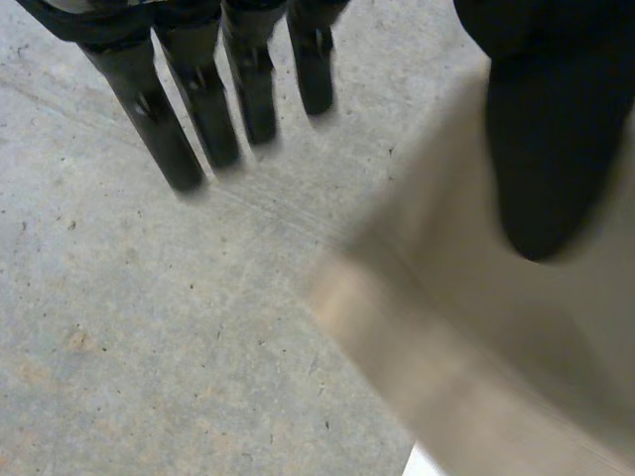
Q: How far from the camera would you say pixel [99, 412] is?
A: 443 mm
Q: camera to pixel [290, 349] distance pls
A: 465 mm
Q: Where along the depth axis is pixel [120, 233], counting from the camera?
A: 486 mm
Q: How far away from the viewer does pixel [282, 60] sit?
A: 543 mm
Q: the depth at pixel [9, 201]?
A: 490 mm
